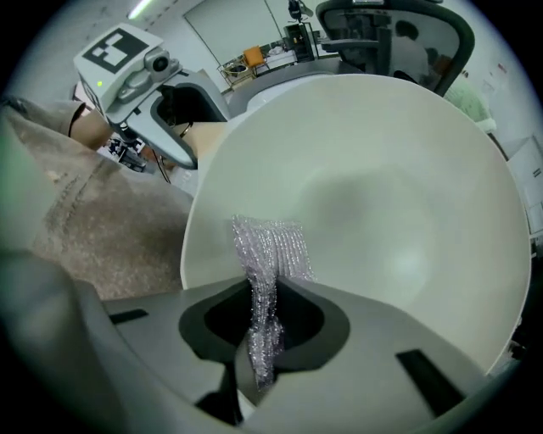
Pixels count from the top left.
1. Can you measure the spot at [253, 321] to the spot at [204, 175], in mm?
Between the spot at [253, 321] and the spot at [204, 175], the distance is 139 millimetres.
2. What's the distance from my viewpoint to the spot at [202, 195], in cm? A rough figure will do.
The camera is separated from the spot at [202, 195] by 10 centimetres.
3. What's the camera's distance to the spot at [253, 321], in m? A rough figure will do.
The depth of the spot at [253, 321] is 0.09 metres.
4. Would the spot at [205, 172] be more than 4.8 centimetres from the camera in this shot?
yes
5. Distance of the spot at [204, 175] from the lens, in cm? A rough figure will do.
In camera coordinates, the spot at [204, 175] has a depth of 11 centimetres.
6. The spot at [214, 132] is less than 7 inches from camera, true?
yes
